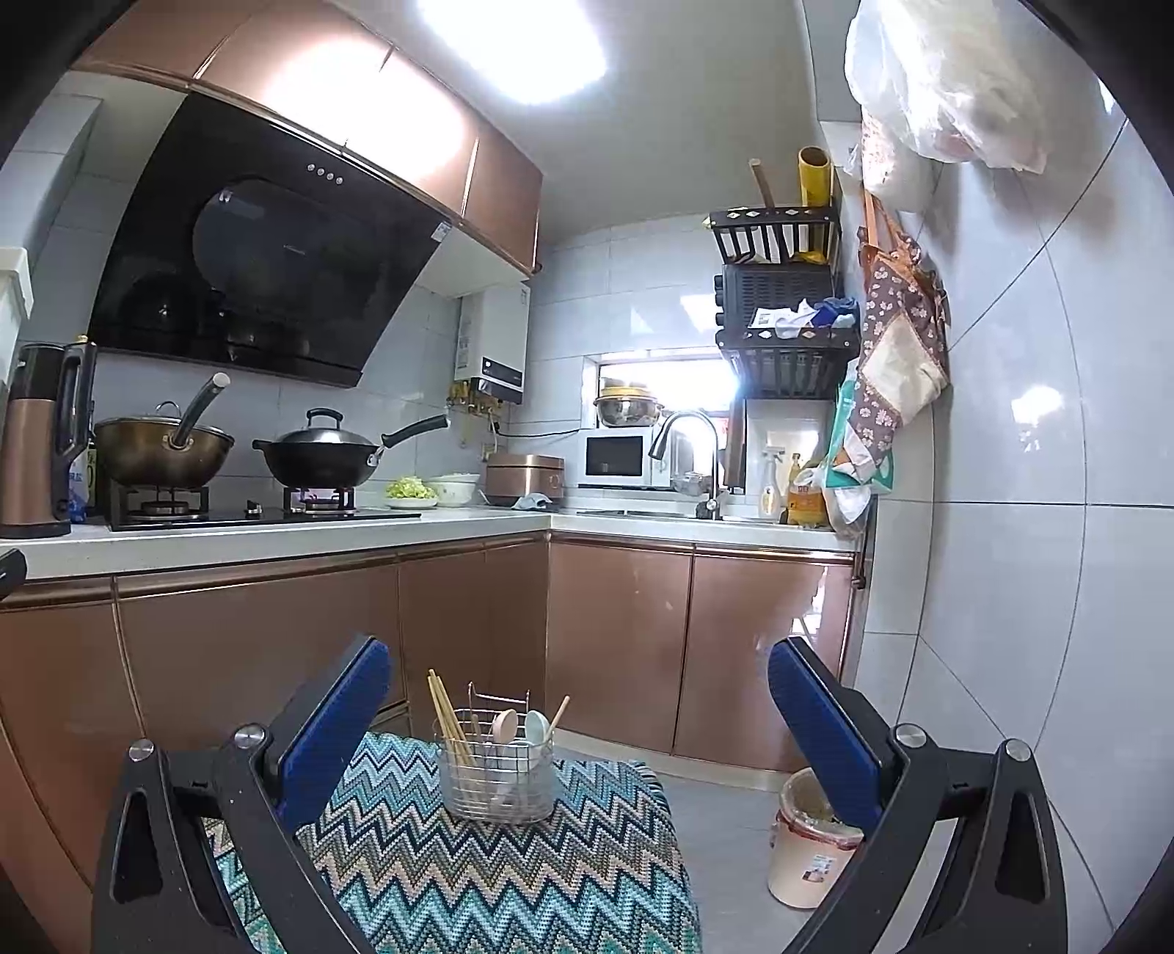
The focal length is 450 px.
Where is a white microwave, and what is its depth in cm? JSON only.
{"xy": [613, 455], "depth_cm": 185.0}
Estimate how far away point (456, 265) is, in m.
1.351
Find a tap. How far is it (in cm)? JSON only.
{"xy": [662, 439], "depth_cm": 150.4}
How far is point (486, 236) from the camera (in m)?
1.208
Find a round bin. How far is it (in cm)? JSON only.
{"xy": [813, 846], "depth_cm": 58.6}
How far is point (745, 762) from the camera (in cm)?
112.2
